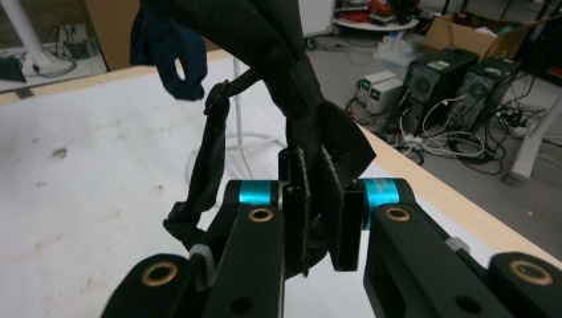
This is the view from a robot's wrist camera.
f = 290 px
Locate a hanging strap with one point.
(168, 45)
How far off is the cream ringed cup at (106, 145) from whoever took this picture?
No cream ringed cup visible.
